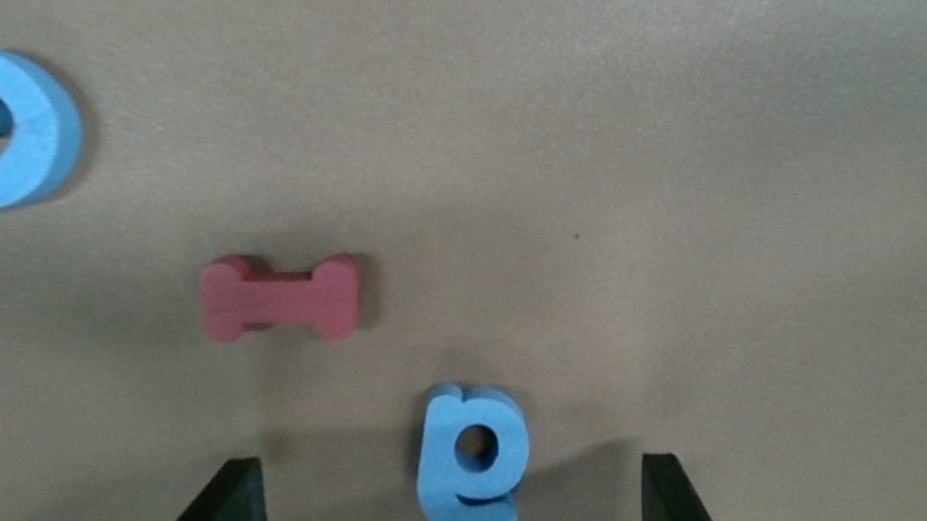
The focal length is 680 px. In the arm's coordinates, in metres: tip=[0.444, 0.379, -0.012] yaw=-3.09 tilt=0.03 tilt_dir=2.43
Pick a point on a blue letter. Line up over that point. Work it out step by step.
Blue letter: pixel (474, 460)
Going straight down, the gripper lands at: (452, 471)
Offset right in the image ≈ 0.005 m
Offset up in the image ≈ 0.006 m
Image right, in the arm's axes = (cos(yaw), sin(yaw)) = (cos(-3.09), sin(-3.09)) = (-0.999, -0.052)
Image up, in the arm's axes = (-sin(yaw), cos(yaw)) = (0.052, -0.999)
Move = offset right × image right + offset up × image up = 0.005 × (-0.999, -0.052) + 0.006 × (0.052, -0.999) = (-0.005, -0.006) m
Target = tip + move = (0.444, 0.379) + (-0.005, -0.006) = (0.439, 0.373) m
Length of the move = √((-0.005)² + (-0.006)²) = 0.008 m
Lined up before the move (within 0.02 m)? 0.008 < 0.02, so yes
